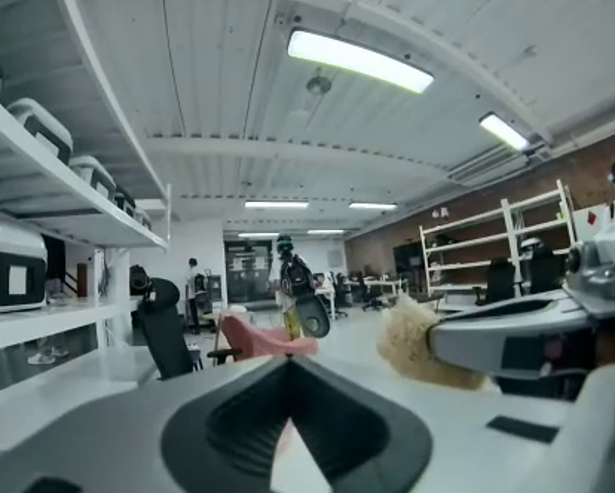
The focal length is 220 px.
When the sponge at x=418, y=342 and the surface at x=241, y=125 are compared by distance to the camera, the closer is the sponge at x=418, y=342.
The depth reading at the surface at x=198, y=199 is 4.15 metres.
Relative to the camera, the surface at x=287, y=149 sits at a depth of 2.86 metres.
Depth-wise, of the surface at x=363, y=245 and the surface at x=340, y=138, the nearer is the surface at x=340, y=138.
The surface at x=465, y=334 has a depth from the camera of 0.12 metres.
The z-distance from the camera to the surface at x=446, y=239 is 4.63 metres.
